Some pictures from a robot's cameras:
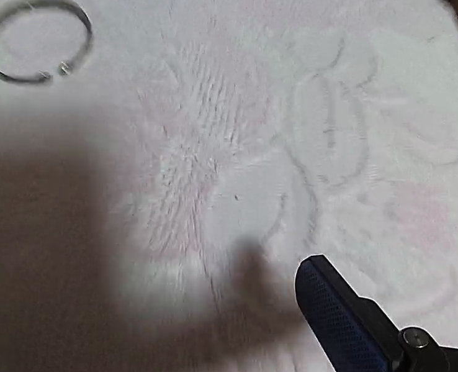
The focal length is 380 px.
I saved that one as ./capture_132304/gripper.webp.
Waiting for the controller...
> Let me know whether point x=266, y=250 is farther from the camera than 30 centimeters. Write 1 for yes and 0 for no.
0
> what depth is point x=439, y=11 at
25.6 centimeters
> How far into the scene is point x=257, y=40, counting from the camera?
19.6 centimeters
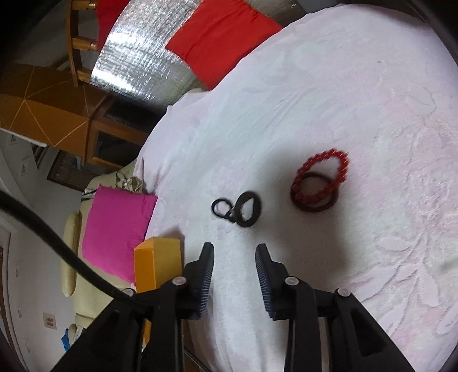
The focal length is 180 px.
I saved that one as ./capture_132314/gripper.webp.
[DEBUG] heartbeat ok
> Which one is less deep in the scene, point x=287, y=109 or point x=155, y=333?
point x=155, y=333
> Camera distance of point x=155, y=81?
73.9 centimeters
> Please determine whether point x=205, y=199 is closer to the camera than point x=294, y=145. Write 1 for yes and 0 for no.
0
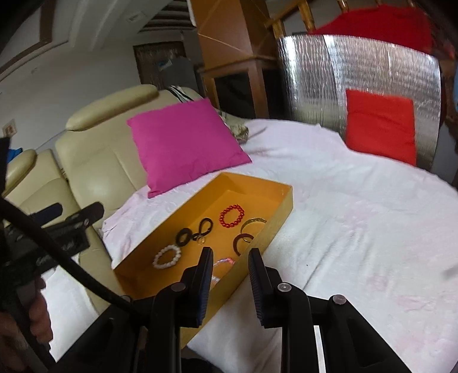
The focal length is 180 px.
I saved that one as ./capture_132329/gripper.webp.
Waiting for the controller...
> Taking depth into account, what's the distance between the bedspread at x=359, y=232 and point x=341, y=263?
9.0 centimeters
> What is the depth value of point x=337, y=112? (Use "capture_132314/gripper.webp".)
16.8 centimeters
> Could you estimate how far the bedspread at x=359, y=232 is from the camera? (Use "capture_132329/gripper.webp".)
29.6 centimeters
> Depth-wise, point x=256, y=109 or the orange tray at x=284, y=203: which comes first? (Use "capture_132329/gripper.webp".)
the orange tray at x=284, y=203
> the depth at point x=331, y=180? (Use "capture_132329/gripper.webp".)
47.7 centimeters
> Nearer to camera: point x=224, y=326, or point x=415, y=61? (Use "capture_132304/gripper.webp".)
point x=224, y=326
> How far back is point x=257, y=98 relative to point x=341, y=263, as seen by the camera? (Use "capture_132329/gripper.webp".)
71.8 centimeters
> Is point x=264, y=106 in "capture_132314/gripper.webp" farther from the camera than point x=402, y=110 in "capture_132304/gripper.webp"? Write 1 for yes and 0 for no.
1
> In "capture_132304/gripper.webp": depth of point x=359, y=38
21.4 centimeters
